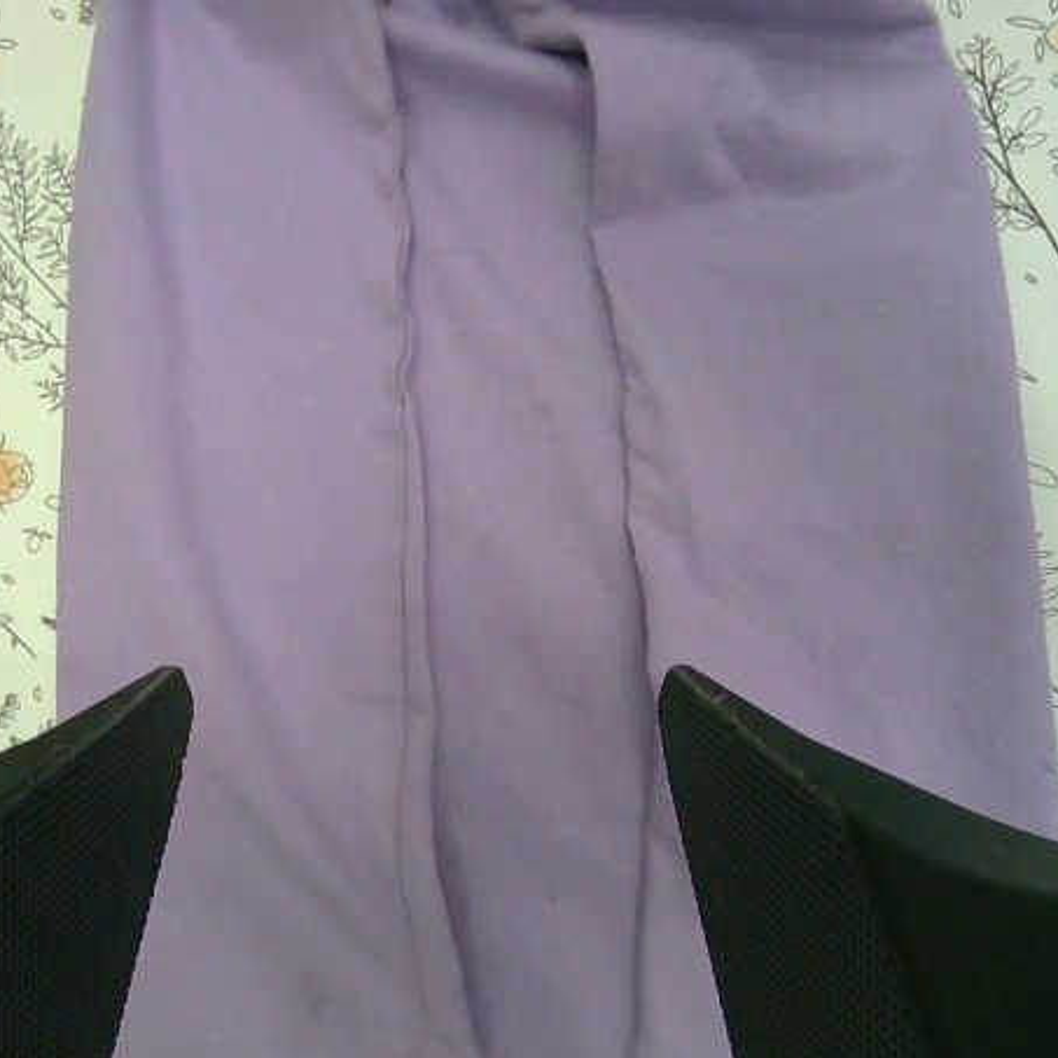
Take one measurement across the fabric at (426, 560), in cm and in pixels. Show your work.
Real size ≈ 26.1 cm
Edge pixels: (61, 560), (1035, 560)
Size in pixels = 1035 − 61 = 974 px
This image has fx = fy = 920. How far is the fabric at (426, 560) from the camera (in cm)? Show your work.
Distance = focal length × real size / size in pixels = 920 × 26.1 / 974 = 24.7 cm
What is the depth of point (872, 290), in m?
0.23
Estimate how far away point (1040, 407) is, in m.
0.23
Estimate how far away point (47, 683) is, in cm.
26.9
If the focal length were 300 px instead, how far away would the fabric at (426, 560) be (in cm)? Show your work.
Distance = focal length × real size / size in pixels = 300 × 26.1 / 974 = 8.0 cm
